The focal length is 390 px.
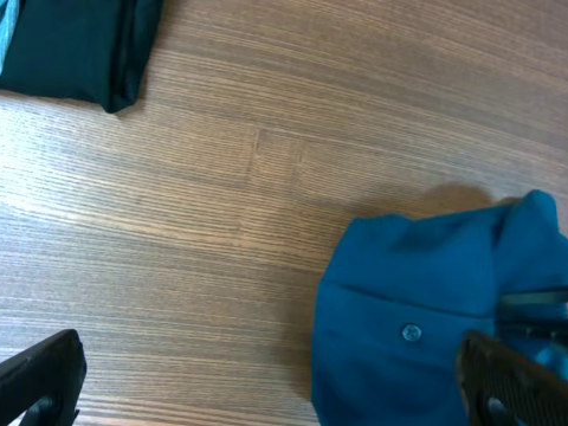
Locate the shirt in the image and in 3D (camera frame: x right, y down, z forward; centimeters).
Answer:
(426,320), at (10.1, 7.6, 27.5)

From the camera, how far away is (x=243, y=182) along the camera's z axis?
29.6 centimetres

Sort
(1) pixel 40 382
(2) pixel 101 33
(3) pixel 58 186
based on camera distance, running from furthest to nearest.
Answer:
(3) pixel 58 186
(2) pixel 101 33
(1) pixel 40 382

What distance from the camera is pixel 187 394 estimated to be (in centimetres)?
28.9

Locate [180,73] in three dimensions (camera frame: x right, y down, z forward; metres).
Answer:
(-0.077, -0.103, 0.283)

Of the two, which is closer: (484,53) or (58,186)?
(58,186)

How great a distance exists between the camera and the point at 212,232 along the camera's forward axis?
0.291 meters

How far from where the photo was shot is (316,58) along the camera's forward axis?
1.012ft

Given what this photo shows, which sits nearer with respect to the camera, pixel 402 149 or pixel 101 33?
pixel 101 33

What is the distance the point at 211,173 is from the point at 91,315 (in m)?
0.135

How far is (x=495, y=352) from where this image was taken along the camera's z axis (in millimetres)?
82

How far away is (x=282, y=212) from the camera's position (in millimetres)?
304

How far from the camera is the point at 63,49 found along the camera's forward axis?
0.760ft

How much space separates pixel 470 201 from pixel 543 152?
93 mm

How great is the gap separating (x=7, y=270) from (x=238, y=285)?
161 millimetres

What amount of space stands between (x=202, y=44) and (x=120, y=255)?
0.168m

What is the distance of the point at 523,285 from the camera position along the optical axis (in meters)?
0.308

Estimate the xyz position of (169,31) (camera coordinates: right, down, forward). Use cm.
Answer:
(-8.5, -13.4, 28.1)
